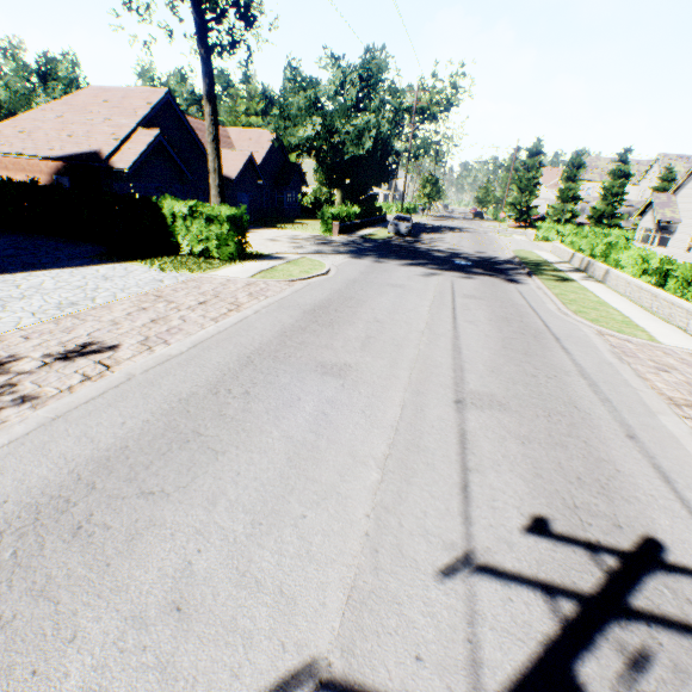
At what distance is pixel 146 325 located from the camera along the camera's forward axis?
27.9 feet

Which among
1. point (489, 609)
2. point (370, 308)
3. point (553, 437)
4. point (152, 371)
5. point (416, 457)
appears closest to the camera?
point (489, 609)

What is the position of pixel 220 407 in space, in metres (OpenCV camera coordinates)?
(-1.91, 0.92, 5.87)

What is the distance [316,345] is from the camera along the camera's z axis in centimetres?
844

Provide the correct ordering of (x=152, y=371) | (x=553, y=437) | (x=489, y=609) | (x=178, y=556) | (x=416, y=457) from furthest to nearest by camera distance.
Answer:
(x=152, y=371) → (x=553, y=437) → (x=416, y=457) → (x=178, y=556) → (x=489, y=609)

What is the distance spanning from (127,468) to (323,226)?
2490 cm

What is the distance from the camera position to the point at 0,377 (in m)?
6.05

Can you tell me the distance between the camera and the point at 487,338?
9.81 m

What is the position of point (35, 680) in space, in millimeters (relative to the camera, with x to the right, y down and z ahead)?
(-2085, 2242, 2666)

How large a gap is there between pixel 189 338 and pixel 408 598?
21.6 ft

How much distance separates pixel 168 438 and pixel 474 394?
5.04 m

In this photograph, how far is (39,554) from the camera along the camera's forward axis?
349cm

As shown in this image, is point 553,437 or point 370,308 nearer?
point 553,437

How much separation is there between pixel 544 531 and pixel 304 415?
3.39 metres

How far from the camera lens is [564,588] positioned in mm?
3571

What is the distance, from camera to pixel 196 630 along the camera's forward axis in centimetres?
302

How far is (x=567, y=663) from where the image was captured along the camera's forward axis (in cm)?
300

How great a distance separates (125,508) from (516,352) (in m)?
8.22

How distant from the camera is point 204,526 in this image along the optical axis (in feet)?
12.8

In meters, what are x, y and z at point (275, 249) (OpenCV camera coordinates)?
(-3.69, -5.04, 19.84)

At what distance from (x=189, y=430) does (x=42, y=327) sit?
5.29 m

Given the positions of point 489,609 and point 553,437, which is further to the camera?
point 553,437

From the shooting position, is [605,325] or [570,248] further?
[570,248]
